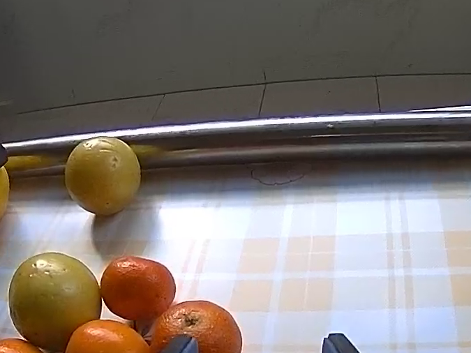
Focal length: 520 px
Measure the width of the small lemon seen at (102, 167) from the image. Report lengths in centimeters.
Looks like 4.6 centimeters.
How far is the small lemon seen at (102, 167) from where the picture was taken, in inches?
11.6 inches or so.
